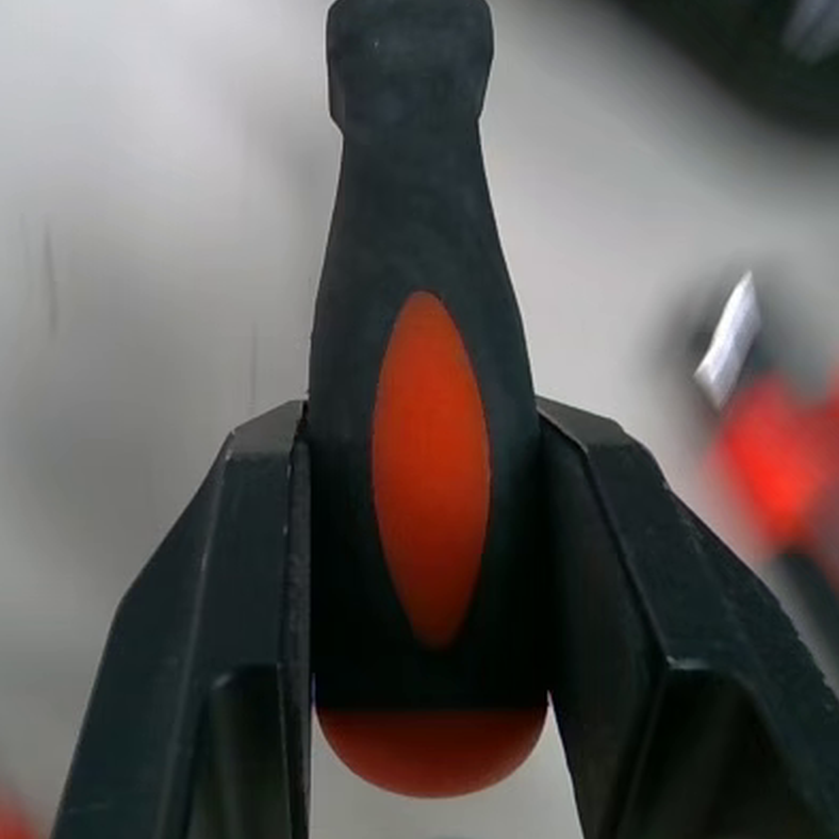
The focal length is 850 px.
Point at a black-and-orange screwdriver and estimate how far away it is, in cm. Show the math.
Location: (422, 420)
Endpoints: (313, 337), (522, 330)
Size in the image = sqrt((522 - 313)^2 + (337 - 330)^2) = 209 px
Physical size: about 2.0 cm
Depth = focal length * physical size / size in the image = 850 * 2.0 / 209 = 8.1 cm
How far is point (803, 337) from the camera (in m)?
0.122
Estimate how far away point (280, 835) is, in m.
0.063
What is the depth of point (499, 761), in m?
0.076
